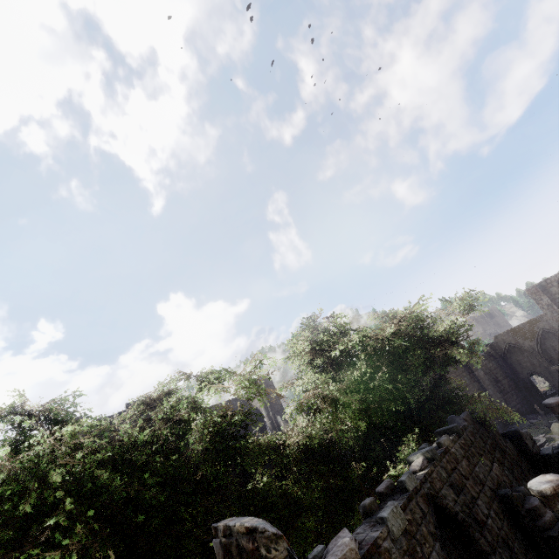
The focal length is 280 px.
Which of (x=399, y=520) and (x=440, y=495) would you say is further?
(x=440, y=495)

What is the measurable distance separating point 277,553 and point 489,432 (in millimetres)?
11498

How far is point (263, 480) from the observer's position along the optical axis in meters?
10.9

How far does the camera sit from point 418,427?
1182cm

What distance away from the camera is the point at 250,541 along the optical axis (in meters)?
3.85

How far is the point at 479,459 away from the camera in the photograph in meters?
9.43

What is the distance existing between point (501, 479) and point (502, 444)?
8.04 feet

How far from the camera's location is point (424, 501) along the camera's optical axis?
6594mm

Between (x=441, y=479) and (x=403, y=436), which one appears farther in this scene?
(x=403, y=436)

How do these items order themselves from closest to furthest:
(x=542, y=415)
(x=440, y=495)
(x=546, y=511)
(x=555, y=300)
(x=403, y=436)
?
(x=440, y=495) → (x=546, y=511) → (x=403, y=436) → (x=542, y=415) → (x=555, y=300)

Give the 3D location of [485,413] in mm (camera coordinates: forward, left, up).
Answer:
(11539, -8492, -5535)

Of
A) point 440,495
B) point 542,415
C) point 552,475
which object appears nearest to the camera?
point 552,475

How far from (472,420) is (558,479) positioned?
597 centimetres

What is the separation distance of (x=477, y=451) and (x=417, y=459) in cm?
347

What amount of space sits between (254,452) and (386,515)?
5917 mm

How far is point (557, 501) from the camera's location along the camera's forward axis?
17.2 feet

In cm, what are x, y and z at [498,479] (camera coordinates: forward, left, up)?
(933, -730, -666)

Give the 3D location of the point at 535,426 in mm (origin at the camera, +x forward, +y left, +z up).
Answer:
(28734, -26355, -15130)

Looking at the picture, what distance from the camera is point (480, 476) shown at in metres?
8.83

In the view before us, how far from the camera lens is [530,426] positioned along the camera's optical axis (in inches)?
1214

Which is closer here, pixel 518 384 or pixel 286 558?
pixel 286 558

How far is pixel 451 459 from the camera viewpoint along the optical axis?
839 cm

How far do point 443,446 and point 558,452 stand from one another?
784 cm
